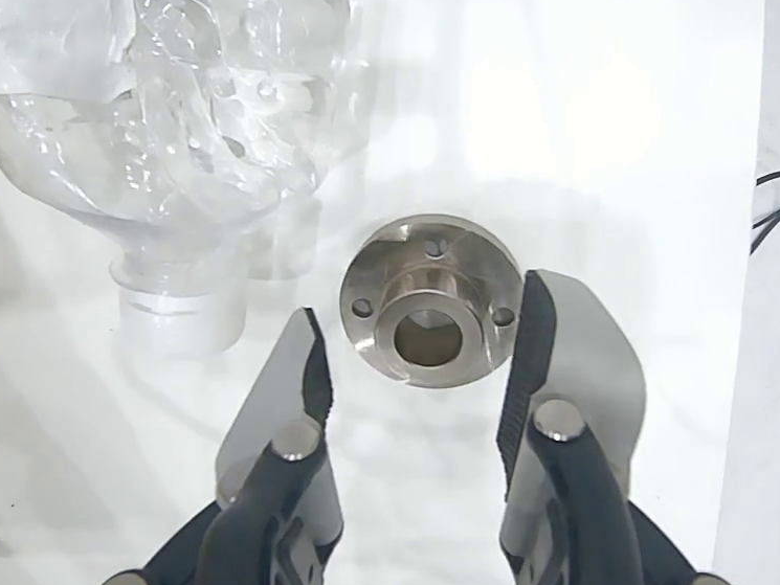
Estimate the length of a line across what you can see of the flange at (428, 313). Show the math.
Physical size ≈ 4.8 cm
Opposite edges: (420, 387), (440, 214)
Size in pixels = √((440 - 420)² + (387 - 214)²) = 174 px
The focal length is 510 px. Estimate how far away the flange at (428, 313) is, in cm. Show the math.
Depth = focal length × physical size / size in pixels = 510 × 4.8 / 174 = 14.1 cm
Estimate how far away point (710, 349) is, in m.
0.157
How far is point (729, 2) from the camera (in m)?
0.115
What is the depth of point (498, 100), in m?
0.130
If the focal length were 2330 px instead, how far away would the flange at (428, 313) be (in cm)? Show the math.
Depth = focal length × physical size / size in pixels = 2330 × 4.8 / 174 = 64.3 cm
